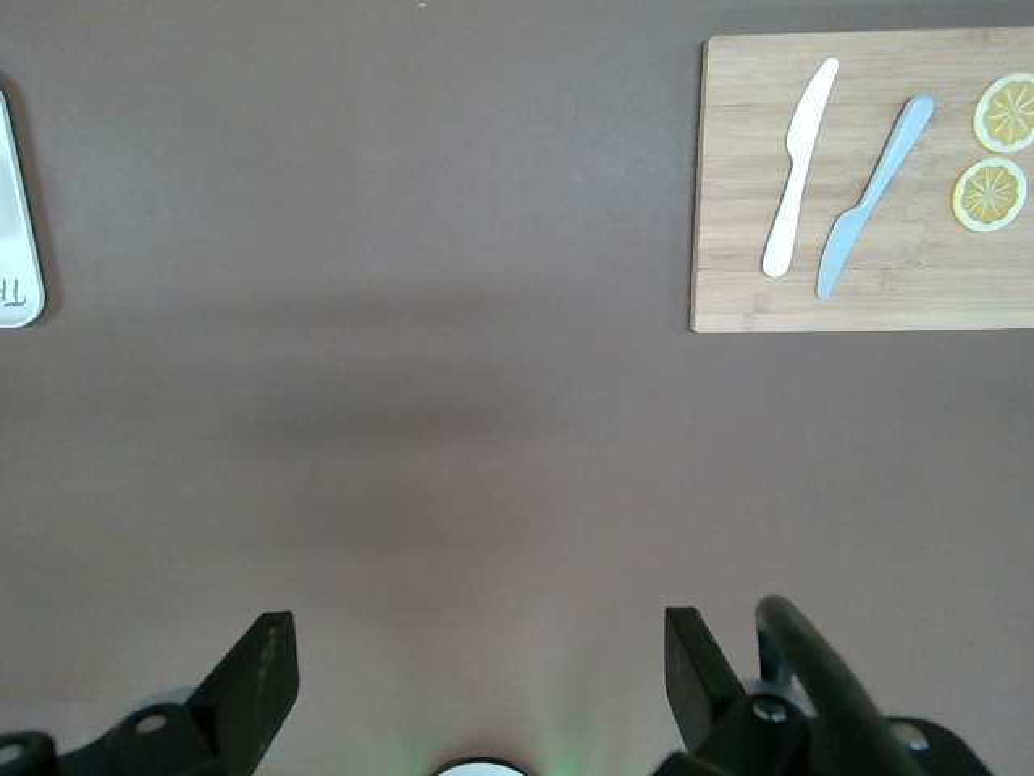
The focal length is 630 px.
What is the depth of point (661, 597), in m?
0.626
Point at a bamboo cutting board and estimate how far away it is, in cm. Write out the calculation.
Location: (735, 275)
Edges: (861, 33), (861, 330)
Size in the image = 330 - 33 = 297 px
Physical size ≈ 23.9 cm
Depth = focal length * physical size / size in the image = 630 * 23.9 / 297 = 50.7 cm
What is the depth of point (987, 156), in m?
0.509
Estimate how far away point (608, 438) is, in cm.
58.5
